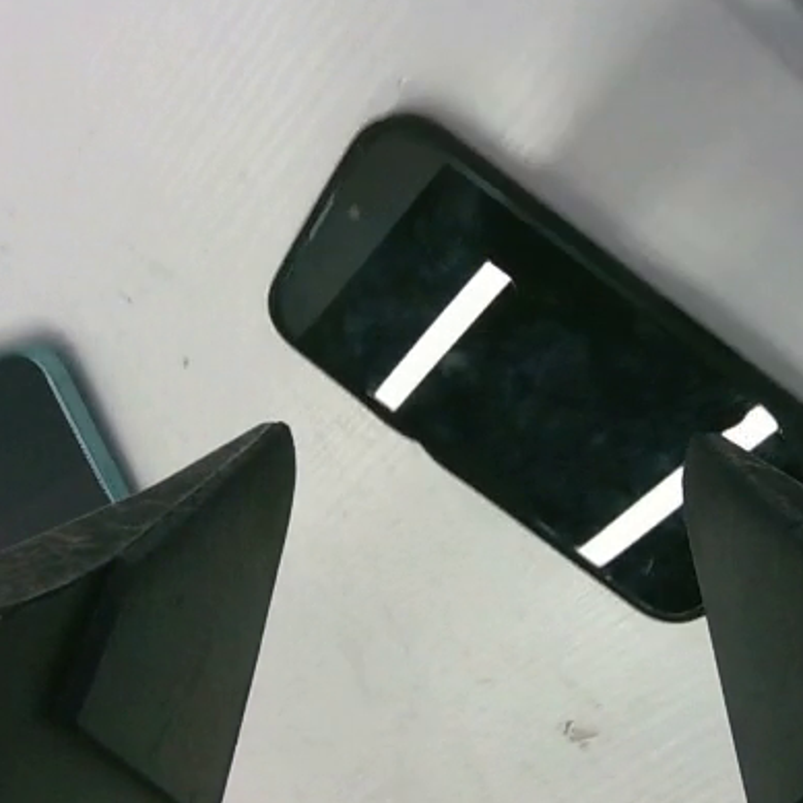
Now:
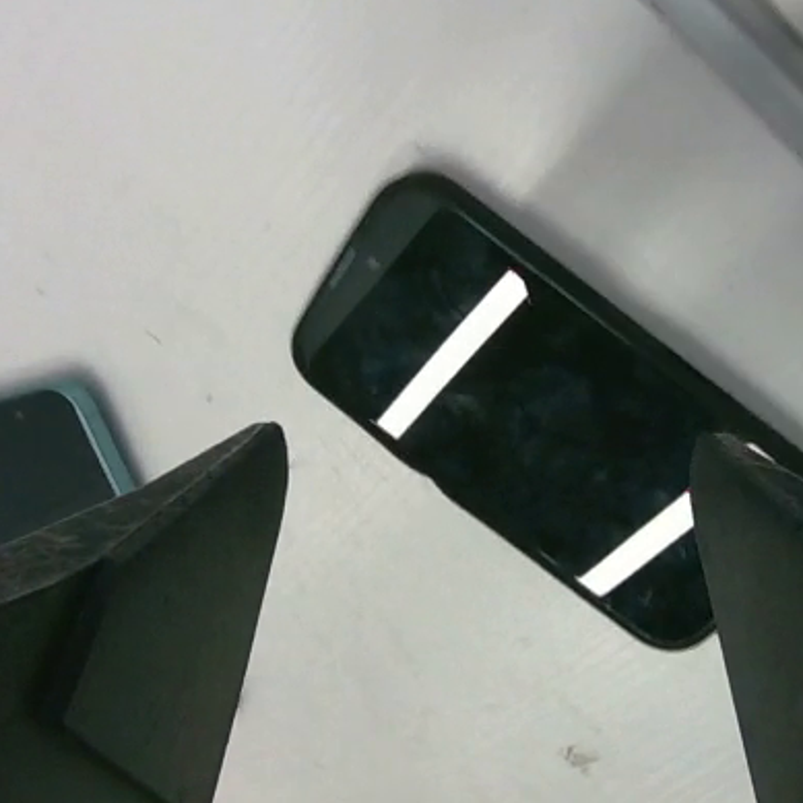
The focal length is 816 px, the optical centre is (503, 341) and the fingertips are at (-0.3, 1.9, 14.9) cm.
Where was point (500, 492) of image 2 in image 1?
[492, 456]
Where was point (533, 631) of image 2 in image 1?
[529, 602]
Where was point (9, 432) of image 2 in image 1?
out of view
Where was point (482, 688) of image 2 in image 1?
[475, 661]
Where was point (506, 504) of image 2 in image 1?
[498, 469]
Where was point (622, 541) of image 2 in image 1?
[623, 510]
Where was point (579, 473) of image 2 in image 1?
[575, 436]
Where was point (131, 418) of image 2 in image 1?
[103, 383]
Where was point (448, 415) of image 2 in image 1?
[438, 377]
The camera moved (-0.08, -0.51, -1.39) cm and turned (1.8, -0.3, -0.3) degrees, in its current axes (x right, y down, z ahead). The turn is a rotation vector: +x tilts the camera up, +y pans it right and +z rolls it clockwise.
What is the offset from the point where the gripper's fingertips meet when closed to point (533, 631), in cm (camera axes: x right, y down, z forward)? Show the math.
Match in image 1: (529, 602)
Lens distortion: small
Without the rotation = (529, 602) rotated by (-1.8, 0.3, 0.3) degrees = (532, 631)
Disparity in x = 532 - 533 = -1 px, too small to triangulate
Depth ~ 26.3 cm
Right of the camera = (x - centre x) * depth / focal length = (533 - 503) * 26.3 / 816 = 1.0 cm
Down from the camera = (y - centre y) * depth / focal length = (631 - 341) * 26.3 / 816 = 9.3 cm
Offset = (right, down, depth) - fingertips = (1.0, 9.3, 26.3) - (-0.3, 1.9, 14.9) = (1.3, 7.4, 11.4) cm
Is that point where the fingertips would close? no
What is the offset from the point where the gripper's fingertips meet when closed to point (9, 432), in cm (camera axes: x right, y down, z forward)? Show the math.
Match in image 1: out of view, so can't triangulate
Depth ~ 28.4 cm
Right of the camera ~ -17.4 cm
Down from the camera ~ 3.2 cm
Offset = (right, down, depth) - fingertips = (-17.4, 3.2, 28.4) - (-0.3, 1.9, 14.9) = (-17.1, 1.3, 13.5) cm
Is that point where the fingertips would close? no
